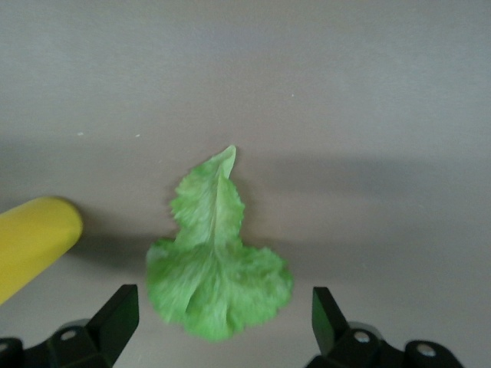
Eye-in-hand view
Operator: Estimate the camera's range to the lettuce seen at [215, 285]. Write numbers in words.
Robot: twenty-five centimetres
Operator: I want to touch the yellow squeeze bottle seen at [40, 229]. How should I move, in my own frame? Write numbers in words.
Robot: left by thirteen centimetres, up by three centimetres and forward by three centimetres
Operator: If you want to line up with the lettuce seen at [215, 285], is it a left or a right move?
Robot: left
